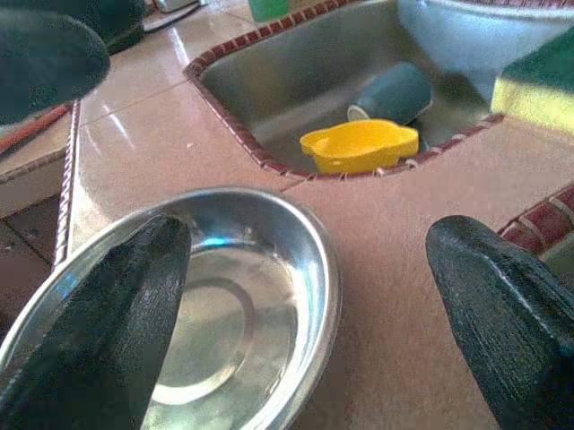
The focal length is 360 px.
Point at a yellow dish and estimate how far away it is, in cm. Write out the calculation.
Position in the image: (353, 147)
Edges: (305, 153), (417, 137)
Size in the image = sqrt((417 - 305)^2 + (153 - 137)^2) = 113 px
Real size ≈ 12.5 cm
Depth = focal length * real size / size in the image = 360 * 12.5 / 113 = 39.8 cm
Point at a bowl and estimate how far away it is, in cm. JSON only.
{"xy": [256, 329], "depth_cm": 15.8}
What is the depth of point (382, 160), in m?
0.389
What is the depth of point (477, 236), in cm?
8.4
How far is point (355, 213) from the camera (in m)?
0.193
